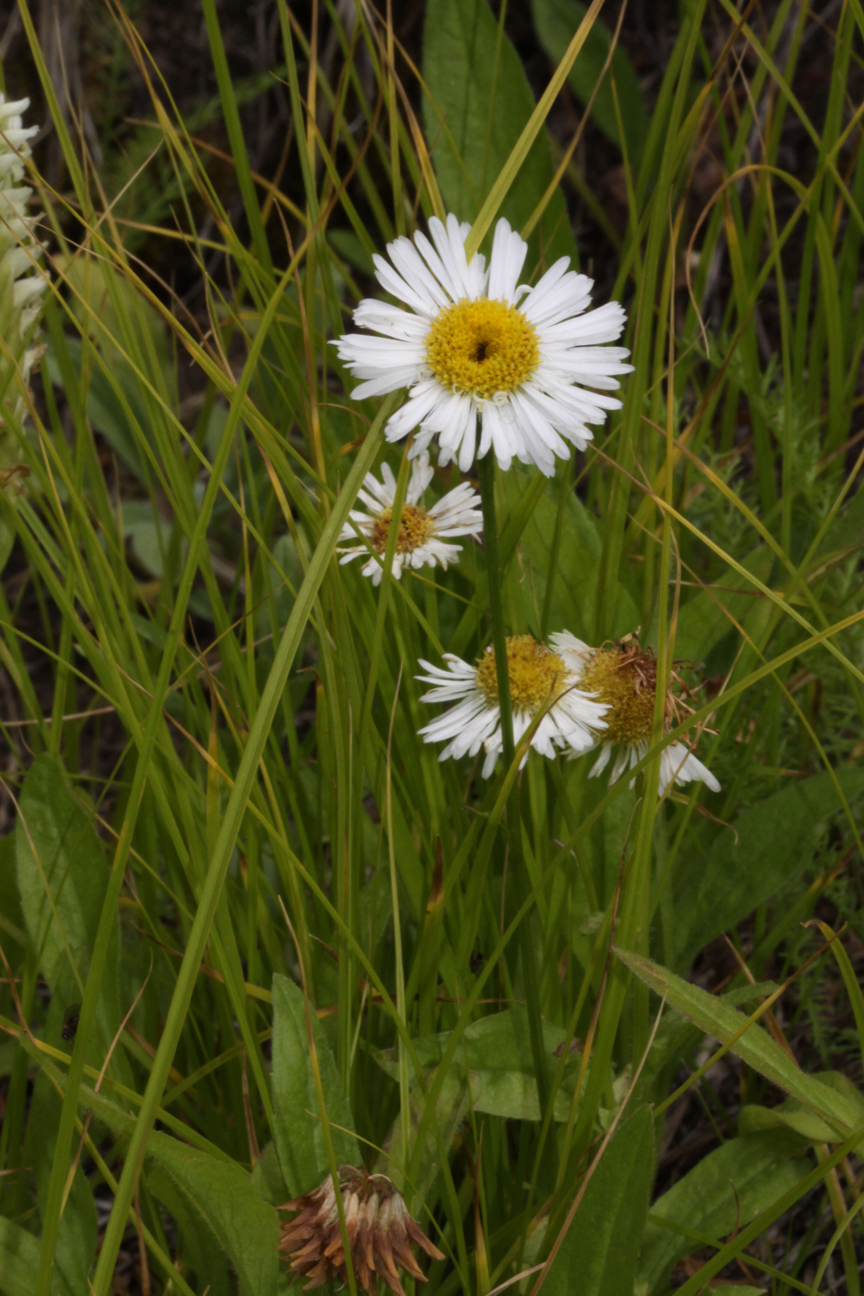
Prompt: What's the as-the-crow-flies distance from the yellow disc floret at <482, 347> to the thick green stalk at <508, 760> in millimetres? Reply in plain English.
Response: Approximately 54 millimeters.

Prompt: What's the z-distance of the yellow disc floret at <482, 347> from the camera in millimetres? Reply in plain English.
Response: 204 millimeters, roughly.

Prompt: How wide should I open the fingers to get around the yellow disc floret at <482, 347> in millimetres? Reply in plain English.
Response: I'd put it at 15 millimeters.

